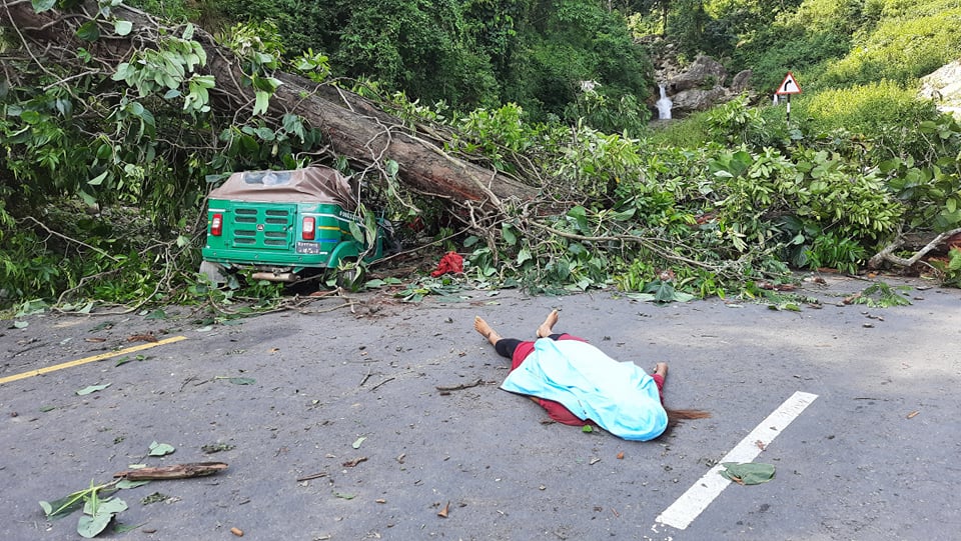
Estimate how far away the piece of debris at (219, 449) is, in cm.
300.4
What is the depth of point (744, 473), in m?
2.63
